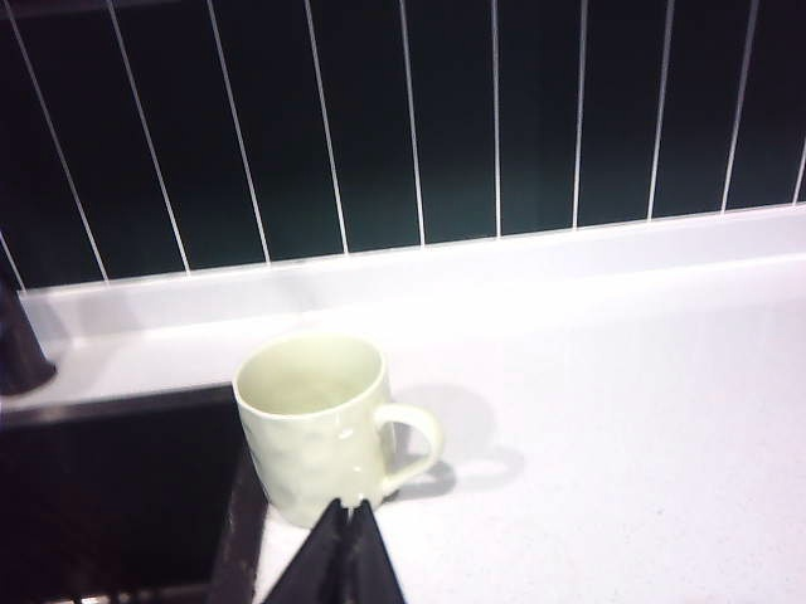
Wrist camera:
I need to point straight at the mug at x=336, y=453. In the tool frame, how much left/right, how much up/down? 3.4 centimeters to the left, then 15.3 centimeters down.
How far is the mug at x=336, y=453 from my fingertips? 22.4 centimeters.
